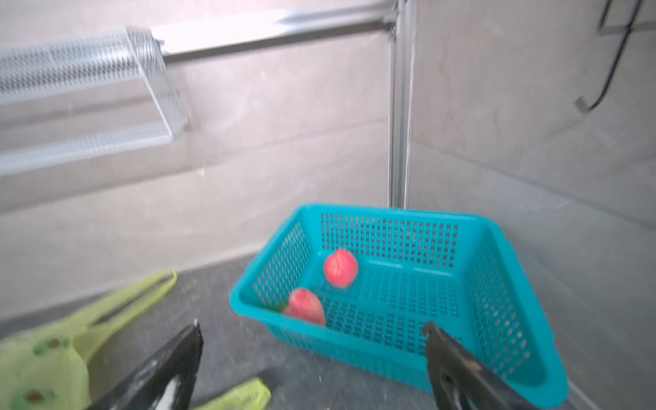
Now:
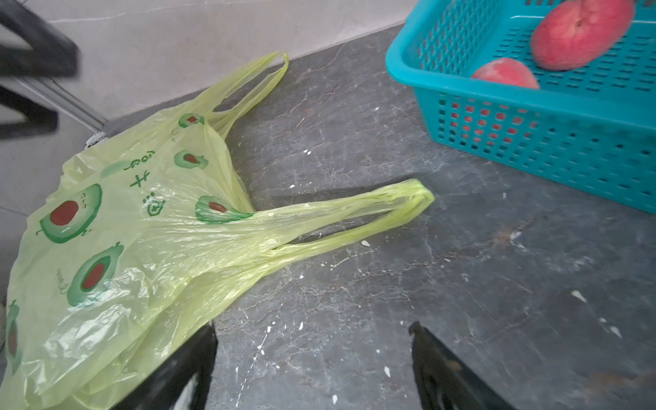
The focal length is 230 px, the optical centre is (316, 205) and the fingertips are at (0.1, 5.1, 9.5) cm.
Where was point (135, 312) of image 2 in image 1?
out of view
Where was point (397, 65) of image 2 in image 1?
[234, 302]
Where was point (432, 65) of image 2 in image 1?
[263, 295]
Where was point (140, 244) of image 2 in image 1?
out of view
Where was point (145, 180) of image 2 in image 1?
out of view
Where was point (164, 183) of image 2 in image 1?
out of view
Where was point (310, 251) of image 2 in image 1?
out of view
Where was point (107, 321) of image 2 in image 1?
out of view
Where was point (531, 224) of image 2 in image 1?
[335, 400]
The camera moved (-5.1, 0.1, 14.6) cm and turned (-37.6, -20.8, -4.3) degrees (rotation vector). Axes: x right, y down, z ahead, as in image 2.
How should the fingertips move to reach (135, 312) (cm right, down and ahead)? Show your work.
Same point in image 1: out of view, so can't triangulate
Depth ≈ 18.7 cm
Right of the camera ≈ -14.7 cm
Down from the camera ≈ 8.1 cm
From the fingertips = (right, down, depth) − fingertips = (-14.7, 8.1, 18.7) − (0.1, 5.1, 9.5) = (-14.8, 3.0, 9.2) cm
Is that point where the fingertips would close? no
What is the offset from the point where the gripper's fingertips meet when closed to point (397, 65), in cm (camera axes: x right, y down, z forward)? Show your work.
Same point in image 1: (234, 302)
Lens distortion: small, but non-square pixels can throw off triangulation
Depth ≈ 18.2 cm
Right of the camera ≈ 6.4 cm
Down from the camera ≈ -10.3 cm
From the fingertips = (right, down, depth) − fingertips = (6.4, -10.3, 18.2) − (0.1, 5.1, 9.5) = (6.3, -15.4, 8.7) cm
Is that point where the fingertips would close? no
